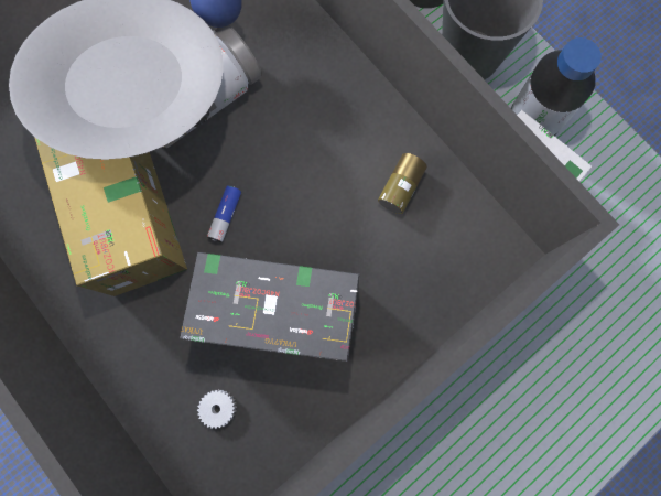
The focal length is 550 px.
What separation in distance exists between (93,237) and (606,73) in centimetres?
136.7

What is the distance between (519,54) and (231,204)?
0.32 meters

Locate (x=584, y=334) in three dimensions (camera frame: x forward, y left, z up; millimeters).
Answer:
(483, -230, -78)

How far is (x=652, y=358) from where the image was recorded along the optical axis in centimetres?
47.6

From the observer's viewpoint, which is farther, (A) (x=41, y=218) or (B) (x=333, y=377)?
(A) (x=41, y=218)

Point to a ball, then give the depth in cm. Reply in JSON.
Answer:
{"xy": [216, 1], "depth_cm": 46.2}

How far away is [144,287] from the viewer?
50.5 cm

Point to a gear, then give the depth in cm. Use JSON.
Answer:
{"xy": [209, 409], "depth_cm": 47.1}

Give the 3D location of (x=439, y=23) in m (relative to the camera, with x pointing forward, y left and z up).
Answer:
(0.552, -0.111, 0.228)

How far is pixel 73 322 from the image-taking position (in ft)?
1.64

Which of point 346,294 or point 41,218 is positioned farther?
point 41,218

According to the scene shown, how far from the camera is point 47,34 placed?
1.510ft

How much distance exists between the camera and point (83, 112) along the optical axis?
1.459ft

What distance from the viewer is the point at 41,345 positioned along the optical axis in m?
0.46

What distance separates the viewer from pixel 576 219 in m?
0.41

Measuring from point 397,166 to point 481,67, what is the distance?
0.12 metres

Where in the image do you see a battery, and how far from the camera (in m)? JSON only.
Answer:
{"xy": [224, 214], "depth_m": 0.501}

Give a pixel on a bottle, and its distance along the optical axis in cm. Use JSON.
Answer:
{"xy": [560, 84], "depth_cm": 43.2}

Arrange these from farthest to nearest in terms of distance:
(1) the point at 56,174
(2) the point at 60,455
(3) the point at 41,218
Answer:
(3) the point at 41,218 > (1) the point at 56,174 > (2) the point at 60,455

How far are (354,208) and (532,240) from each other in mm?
169

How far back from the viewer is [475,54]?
1.561ft
